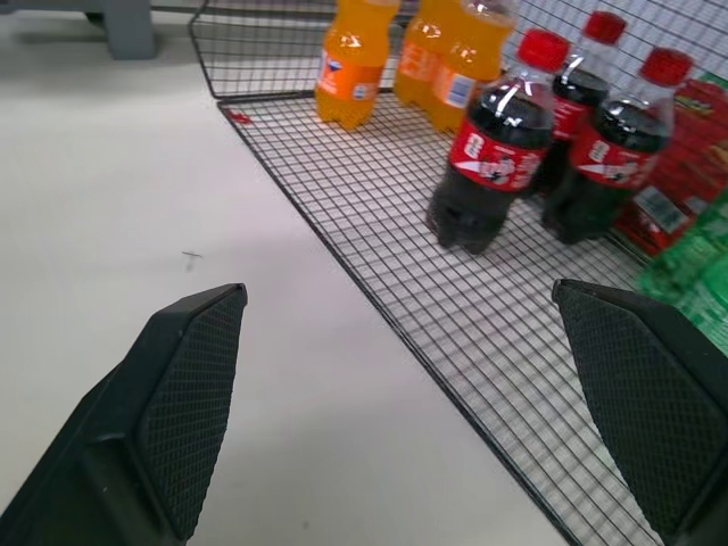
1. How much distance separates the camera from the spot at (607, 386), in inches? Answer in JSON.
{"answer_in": 3.2}
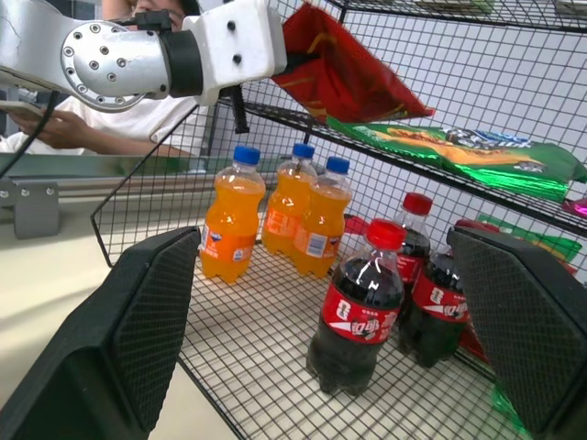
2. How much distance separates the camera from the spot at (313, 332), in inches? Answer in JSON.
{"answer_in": 15.8}
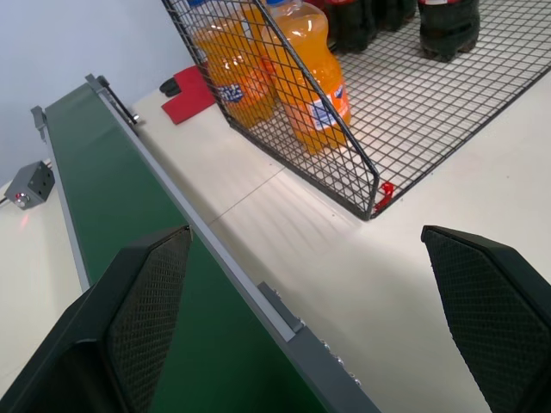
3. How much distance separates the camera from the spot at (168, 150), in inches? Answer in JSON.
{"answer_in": 17.7}
